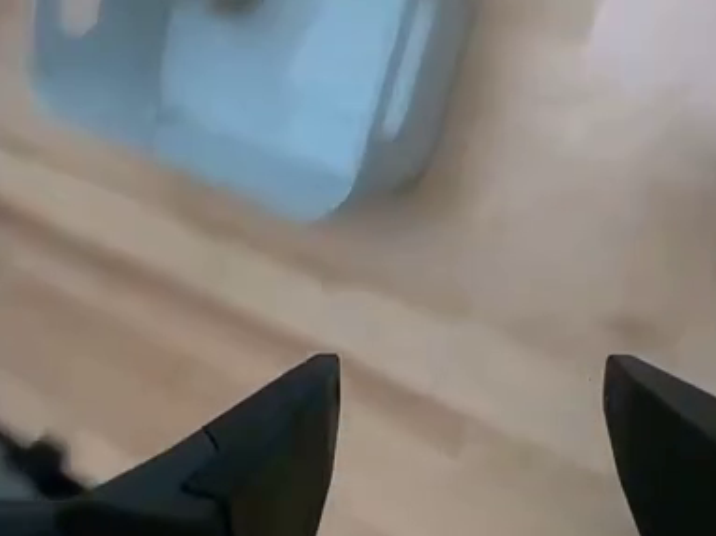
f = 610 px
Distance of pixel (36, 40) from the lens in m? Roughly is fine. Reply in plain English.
From the viewpoint of this photo, pixel (36, 40) is 0.31 m away.
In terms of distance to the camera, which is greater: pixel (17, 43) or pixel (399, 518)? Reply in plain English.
Comparing pixel (399, 518) and pixel (17, 43), the more distant object is pixel (17, 43).
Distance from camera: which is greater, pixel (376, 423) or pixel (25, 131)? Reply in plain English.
Between pixel (376, 423) and pixel (25, 131), the greater distance from the camera belongs to pixel (25, 131).
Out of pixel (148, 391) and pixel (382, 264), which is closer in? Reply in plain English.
Of pixel (148, 391) and pixel (382, 264), the camera is closer to pixel (382, 264).
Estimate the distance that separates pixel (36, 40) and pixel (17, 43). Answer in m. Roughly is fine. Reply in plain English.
distance from pixel (36, 40) to pixel (17, 43) is roughly 0.15 m
